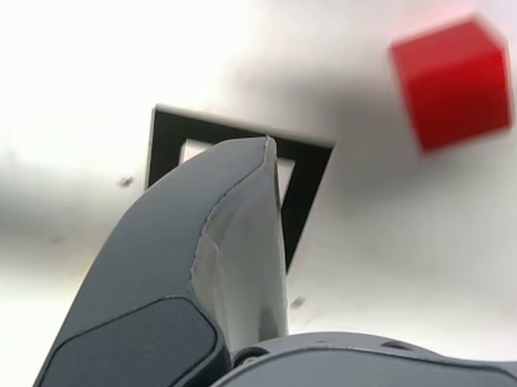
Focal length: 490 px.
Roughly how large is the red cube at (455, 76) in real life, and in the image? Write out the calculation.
Physical span: about 5.2 cm
Edges: (441, 28), (474, 136)
Apparent span = sqrt((474 - 441)^2 + (136 - 28)^2) = 113 px
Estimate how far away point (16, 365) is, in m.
0.397
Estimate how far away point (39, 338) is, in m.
0.374
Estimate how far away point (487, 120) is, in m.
0.209
